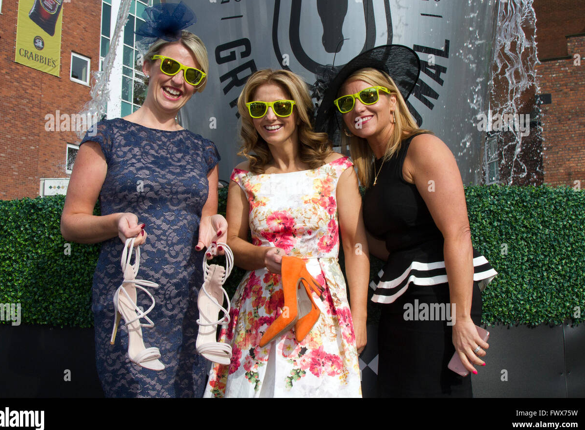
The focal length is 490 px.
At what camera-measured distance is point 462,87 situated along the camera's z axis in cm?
356

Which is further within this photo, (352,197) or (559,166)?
(559,166)

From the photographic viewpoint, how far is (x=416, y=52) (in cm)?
344

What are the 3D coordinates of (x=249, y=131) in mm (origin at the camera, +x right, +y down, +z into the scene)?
(-215, -414, 2411)

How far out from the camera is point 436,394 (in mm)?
1949

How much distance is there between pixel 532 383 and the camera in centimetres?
305

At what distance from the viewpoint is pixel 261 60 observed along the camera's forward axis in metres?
3.44

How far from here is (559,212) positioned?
120 inches

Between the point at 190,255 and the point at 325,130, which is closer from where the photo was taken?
the point at 190,255

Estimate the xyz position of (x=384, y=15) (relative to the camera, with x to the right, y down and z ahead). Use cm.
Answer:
(65, -140, 340)

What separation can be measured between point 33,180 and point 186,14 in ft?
58.9

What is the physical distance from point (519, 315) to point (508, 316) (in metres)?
0.07

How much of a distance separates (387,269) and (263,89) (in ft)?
3.34

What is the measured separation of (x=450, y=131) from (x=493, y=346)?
1514 mm

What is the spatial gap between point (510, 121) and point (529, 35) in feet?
67.0

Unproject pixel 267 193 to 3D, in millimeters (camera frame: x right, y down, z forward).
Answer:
(-114, -96, 2195)

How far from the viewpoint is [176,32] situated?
223 cm

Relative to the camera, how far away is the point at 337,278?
2115 mm

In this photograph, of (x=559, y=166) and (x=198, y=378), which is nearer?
(x=198, y=378)

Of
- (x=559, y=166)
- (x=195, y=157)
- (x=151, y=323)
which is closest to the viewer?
(x=151, y=323)

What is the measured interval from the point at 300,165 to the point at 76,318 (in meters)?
2.00

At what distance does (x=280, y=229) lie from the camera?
2.12 m

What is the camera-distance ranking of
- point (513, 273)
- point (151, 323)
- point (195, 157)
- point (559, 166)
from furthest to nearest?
point (559, 166) → point (513, 273) → point (195, 157) → point (151, 323)
